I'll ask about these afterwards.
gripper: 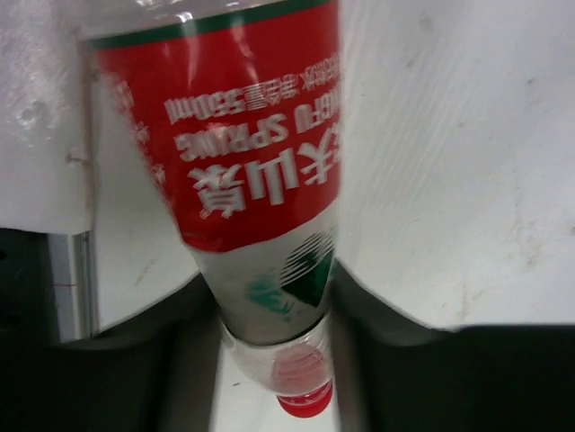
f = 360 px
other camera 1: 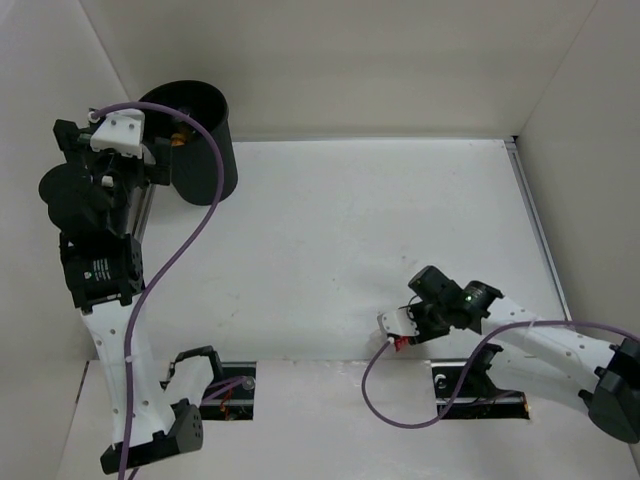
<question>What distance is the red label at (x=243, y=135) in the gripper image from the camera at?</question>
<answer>around 72mm</answer>
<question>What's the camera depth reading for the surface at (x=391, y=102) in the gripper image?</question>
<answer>around 149mm</answer>
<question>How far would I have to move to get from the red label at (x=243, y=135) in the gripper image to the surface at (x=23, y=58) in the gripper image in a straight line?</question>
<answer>around 96mm</answer>
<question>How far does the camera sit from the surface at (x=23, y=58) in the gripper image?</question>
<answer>around 115mm</answer>
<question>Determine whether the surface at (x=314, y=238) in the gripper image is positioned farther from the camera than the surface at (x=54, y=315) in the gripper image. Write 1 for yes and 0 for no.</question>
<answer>0</answer>
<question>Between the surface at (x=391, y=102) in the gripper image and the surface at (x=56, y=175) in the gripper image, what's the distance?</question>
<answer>around 139mm</answer>
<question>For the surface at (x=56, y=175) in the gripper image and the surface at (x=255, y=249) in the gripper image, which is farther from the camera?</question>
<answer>the surface at (x=56, y=175) in the gripper image</answer>
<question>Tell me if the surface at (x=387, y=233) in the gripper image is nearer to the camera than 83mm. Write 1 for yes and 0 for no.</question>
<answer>0</answer>
